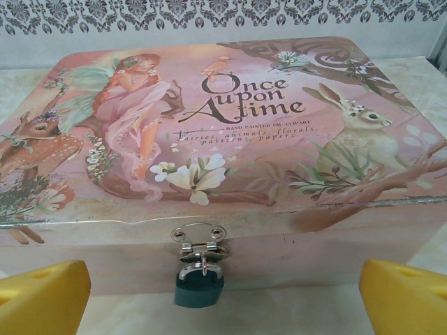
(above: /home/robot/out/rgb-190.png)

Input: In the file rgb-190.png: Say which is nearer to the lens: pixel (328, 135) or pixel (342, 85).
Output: pixel (328, 135)
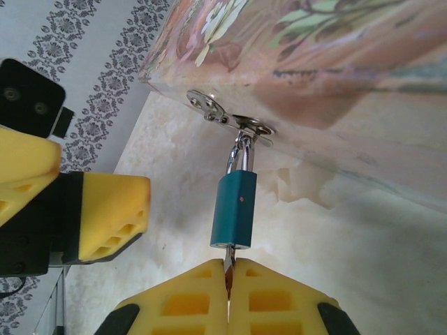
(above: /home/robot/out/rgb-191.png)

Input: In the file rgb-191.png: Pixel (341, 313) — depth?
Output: 0.060 meters
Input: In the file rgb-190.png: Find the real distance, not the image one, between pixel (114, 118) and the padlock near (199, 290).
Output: 0.109 meters
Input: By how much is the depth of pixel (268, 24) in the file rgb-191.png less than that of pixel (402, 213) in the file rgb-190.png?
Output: 0.052 meters
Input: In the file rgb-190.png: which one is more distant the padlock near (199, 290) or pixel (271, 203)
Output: the padlock near (199, 290)
